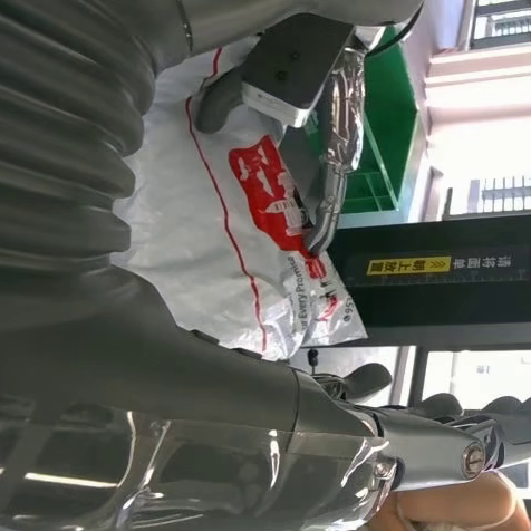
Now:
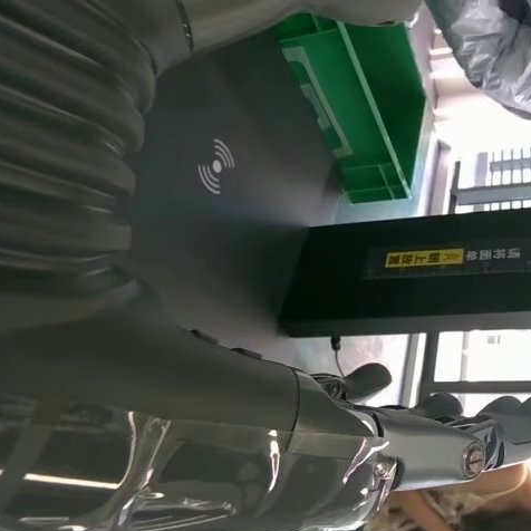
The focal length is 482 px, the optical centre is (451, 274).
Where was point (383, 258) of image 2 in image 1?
[365, 265]
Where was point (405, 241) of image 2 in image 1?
[389, 248]
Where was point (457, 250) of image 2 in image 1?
[444, 258]
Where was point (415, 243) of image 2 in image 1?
[400, 250]
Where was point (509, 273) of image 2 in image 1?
[498, 282]
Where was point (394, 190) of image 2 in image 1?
[381, 200]
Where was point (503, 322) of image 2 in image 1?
[492, 335]
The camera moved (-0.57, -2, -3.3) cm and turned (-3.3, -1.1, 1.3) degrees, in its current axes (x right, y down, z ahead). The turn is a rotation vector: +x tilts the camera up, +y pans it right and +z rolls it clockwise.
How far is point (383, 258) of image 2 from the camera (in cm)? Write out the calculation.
In image 1: (365, 265)
Lens distortion: small
Corrected for the turn = (365, 265) rotated by (3.3, 1.1, -1.3) degrees = (374, 239)
Parallax in y = 239 − 258 = -19 px
Pixels from centre = 239 − 274 = -35 px
Depth = (focal length × move down − pixels from centre × move ahead) / parallax = (482 × (-2) − (-35) × (-3.3)) / (-19) = (-964 − 115.5) / (-19) = -1079.5 / (-19) = 56.8 cm
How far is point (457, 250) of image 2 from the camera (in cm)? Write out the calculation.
In image 1: (444, 258)
Lens distortion: small
Corrected for the turn = (444, 258) rotated by (3.3, 1.1, -1.3) degrees = (453, 230)
Parallax in y = 230 − 250 = -20 px
Pixels from centre = 230 − 274 = -44 px
Depth = (focal length × move down − pixels from centre × move ahead) / parallax = (482 × (-2) − (-44) × (-3.3)) / (-20) = (-964 − 145.2) / (-20) = -1109.2 / (-20) = 55.5 cm
